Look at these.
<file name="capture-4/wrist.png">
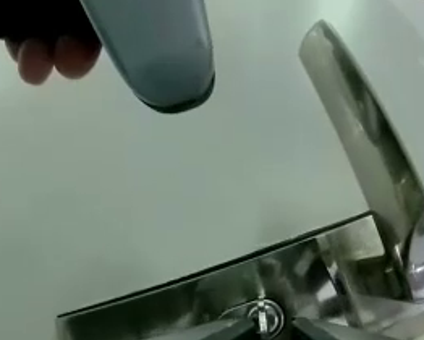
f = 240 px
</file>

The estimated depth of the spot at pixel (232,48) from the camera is 8 in.
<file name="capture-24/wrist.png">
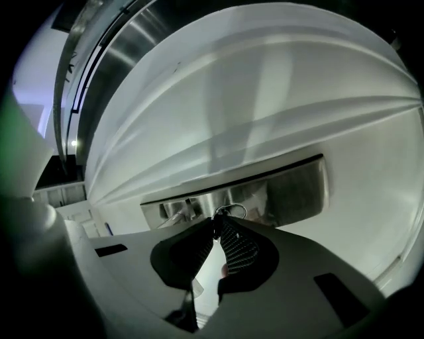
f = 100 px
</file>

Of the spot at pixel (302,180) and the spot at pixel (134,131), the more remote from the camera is the spot at pixel (134,131).
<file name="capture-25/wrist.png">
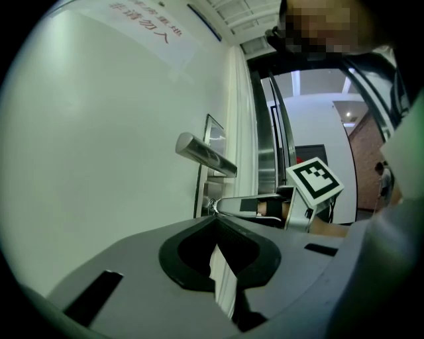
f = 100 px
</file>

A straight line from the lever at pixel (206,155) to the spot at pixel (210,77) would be 11 in long.
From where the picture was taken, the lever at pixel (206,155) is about 4 in away.
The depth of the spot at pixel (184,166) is 6 in.
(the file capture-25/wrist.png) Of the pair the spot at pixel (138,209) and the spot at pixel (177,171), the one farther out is the spot at pixel (177,171).
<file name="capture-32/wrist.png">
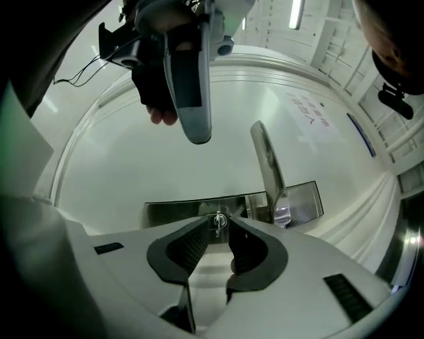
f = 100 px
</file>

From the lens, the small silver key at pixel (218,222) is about 5 in away.
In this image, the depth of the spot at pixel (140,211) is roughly 6 in.
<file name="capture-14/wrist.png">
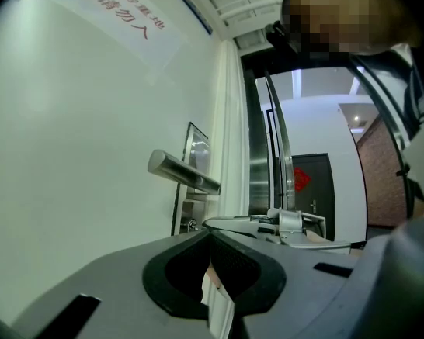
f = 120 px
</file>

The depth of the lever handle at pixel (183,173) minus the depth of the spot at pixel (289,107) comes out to -96 in.
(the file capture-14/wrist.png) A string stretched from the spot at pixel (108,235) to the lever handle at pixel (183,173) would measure 4 in.
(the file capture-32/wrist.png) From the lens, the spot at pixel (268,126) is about 8 in away.
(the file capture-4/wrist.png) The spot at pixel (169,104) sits 3 in from the camera.
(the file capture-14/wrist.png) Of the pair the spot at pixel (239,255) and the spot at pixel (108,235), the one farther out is the spot at pixel (108,235).
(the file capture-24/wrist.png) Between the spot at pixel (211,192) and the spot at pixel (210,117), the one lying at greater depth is the spot at pixel (211,192).
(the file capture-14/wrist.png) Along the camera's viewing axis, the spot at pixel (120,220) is 4 in out.
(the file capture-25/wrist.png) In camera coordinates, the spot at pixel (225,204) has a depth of 6 in.
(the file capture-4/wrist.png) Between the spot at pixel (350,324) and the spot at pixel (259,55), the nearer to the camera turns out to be the spot at pixel (350,324).
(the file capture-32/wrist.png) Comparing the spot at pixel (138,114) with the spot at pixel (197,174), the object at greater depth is the spot at pixel (138,114).
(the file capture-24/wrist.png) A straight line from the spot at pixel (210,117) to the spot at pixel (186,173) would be 2 in long.
